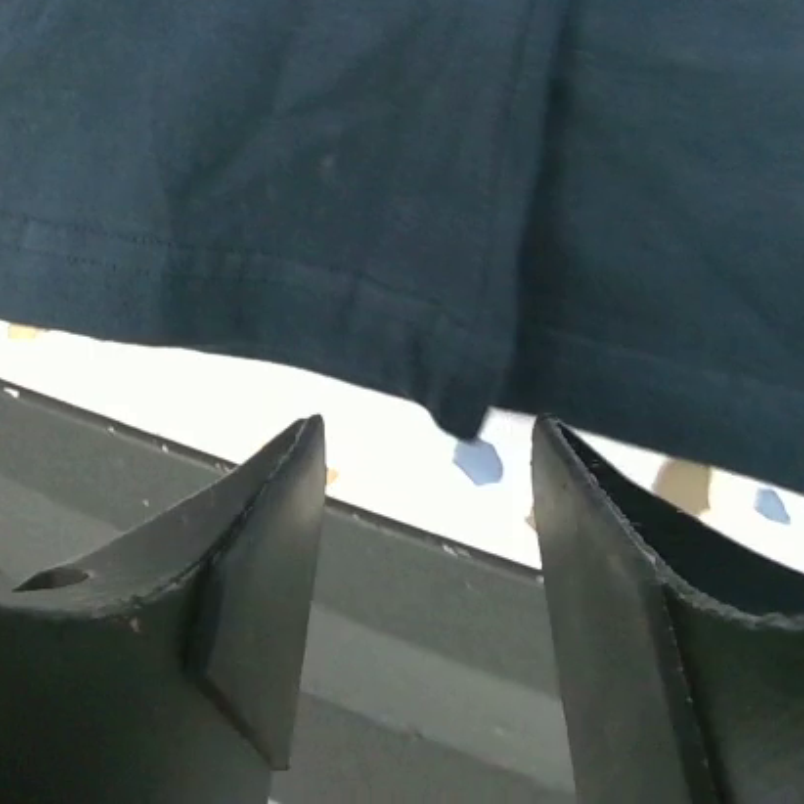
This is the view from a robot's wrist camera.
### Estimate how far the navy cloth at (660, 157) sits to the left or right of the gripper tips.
Right: 4.7 cm

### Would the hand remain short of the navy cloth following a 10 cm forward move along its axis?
No

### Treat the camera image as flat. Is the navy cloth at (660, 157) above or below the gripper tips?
Above

